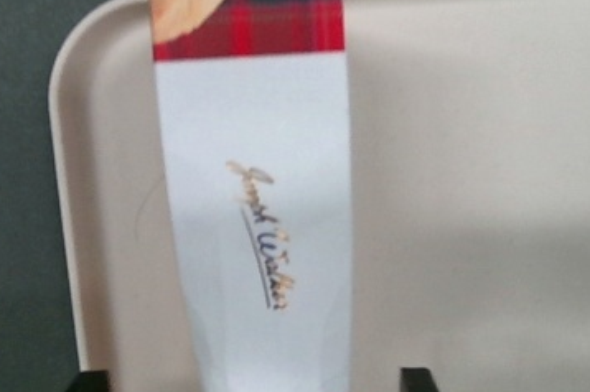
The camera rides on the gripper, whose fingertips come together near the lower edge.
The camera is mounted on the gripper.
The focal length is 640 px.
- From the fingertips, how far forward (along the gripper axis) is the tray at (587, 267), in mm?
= 56
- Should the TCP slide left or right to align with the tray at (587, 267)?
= right
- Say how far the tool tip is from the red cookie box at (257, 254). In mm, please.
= 56
